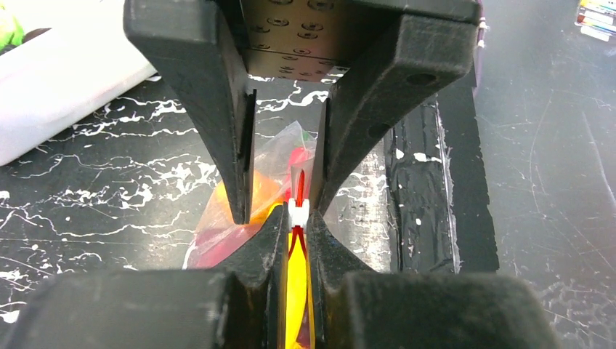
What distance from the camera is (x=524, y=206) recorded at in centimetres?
40.6

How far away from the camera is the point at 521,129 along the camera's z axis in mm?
441

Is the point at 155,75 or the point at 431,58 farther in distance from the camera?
the point at 155,75

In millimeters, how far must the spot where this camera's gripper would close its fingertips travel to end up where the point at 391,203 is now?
286

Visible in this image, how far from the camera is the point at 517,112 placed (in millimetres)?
450

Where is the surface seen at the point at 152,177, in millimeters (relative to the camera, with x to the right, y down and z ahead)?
(-200, 0, 417)

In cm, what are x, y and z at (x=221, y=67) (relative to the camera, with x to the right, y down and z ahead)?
(-2.1, -2.9, 8.2)

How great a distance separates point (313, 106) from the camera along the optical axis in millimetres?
451

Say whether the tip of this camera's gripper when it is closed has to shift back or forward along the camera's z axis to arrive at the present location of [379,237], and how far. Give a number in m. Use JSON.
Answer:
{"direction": "forward", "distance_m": 0.245}

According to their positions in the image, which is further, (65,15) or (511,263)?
(65,15)

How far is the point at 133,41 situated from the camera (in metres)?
0.072

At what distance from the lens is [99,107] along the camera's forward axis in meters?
0.444

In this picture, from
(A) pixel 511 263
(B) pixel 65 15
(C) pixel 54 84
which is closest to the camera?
(C) pixel 54 84

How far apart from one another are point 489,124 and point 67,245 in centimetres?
58.5

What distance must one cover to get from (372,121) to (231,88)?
48 mm

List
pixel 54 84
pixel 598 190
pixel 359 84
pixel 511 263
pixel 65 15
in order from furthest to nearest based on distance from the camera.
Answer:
1. pixel 65 15
2. pixel 598 190
3. pixel 511 263
4. pixel 54 84
5. pixel 359 84

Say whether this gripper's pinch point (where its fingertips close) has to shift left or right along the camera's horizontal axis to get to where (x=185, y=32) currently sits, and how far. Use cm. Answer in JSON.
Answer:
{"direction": "left", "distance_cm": 2.4}

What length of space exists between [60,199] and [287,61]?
42.6 cm

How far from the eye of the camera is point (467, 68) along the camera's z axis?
77mm

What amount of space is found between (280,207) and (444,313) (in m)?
0.115

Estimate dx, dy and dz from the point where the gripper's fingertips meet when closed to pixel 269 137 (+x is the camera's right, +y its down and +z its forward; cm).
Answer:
(-4.3, -7.4, 28.5)

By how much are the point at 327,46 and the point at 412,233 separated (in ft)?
1.119

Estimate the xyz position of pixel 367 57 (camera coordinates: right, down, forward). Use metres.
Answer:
(0.020, -0.037, 0.097)

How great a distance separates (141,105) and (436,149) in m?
0.424

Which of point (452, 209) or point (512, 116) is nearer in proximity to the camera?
point (452, 209)

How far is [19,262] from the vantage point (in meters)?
0.382

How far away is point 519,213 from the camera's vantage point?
15.86 inches
